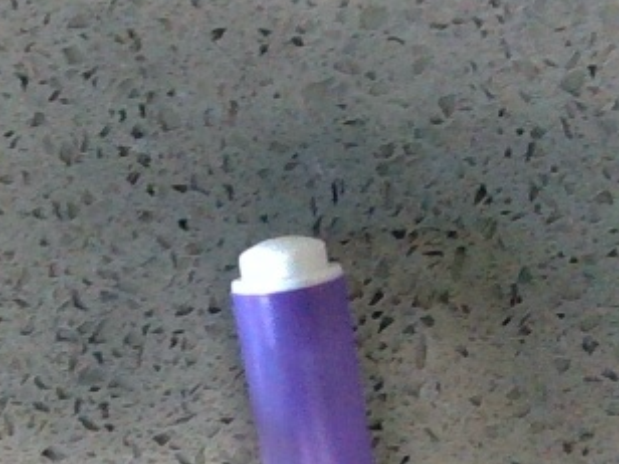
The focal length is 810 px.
Roughly how far is the spot at (350,276) from the spot at (83,185) in the actual scene?
A: 0.041 meters
B: 0.018 meters
C: 0.027 meters
-> A
Estimate how far from the lens the spot at (376,270) is.
A: 0.117 meters
B: 0.235 meters
C: 0.473 meters
-> A
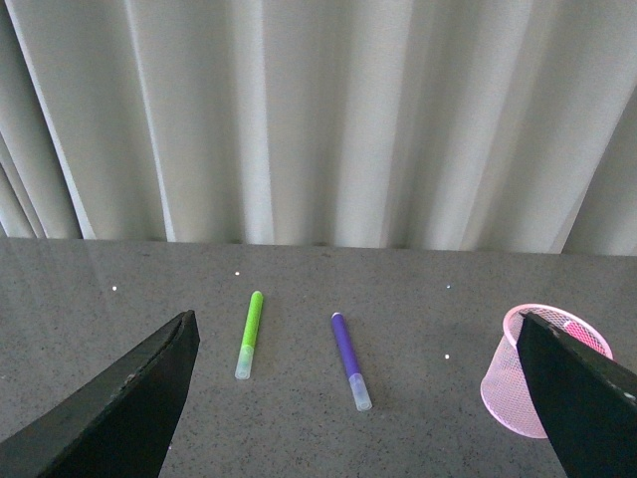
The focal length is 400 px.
Roughly how far is the spot at (317,213) from the spot at (91,219) in the actual scene?
A: 0.359 meters
B: 0.644 meters
C: 1.155 meters
D: 2.071 meters
-> A
Estimate how far from the lens the spot at (317,213) is.
A: 0.148 meters
B: 0.313 meters
C: 0.661 meters
-> C
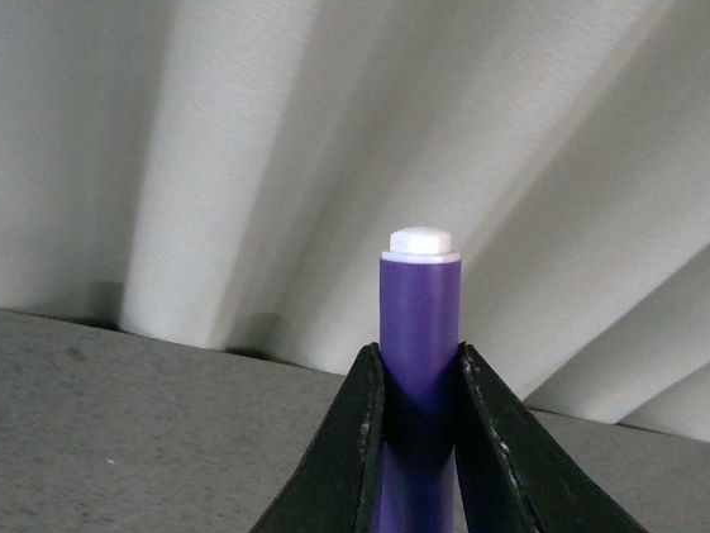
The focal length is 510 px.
Roughly how far is the spot at (151,170) from the spot at (271,380) in the actual scene?
A: 0.107 meters
B: 0.196 meters
-> B
Estimate how far from the lens the spot at (327,346) is.
A: 0.443 meters
B: 1.344 meters
C: 0.641 meters
D: 0.929 meters
-> A
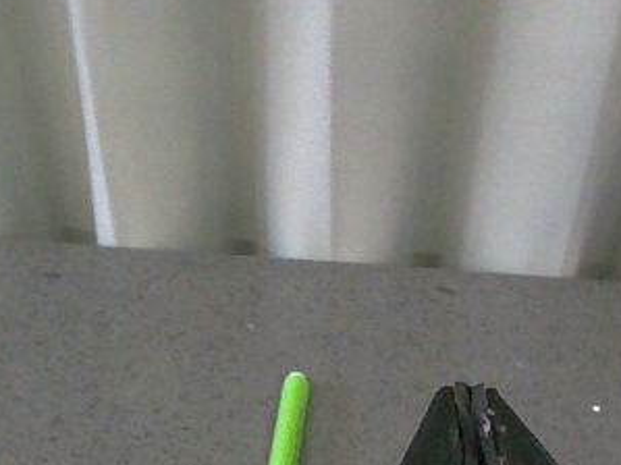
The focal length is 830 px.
Roughly how far is the spot at (507,295) from the spot at (277,210) in the actual scene?
A: 0.182 meters
B: 0.510 meters
C: 0.305 meters
D: 0.853 meters
-> A
Estimate how far from the lens the spot at (25,356) is.
A: 0.535 meters
B: 1.083 meters
-> A
